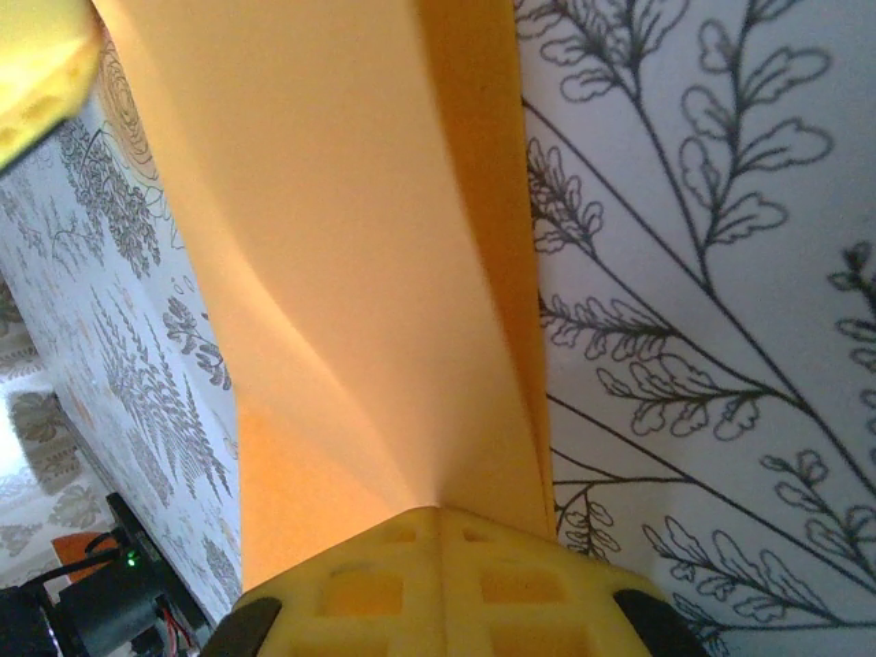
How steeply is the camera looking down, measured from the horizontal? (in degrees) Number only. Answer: 39
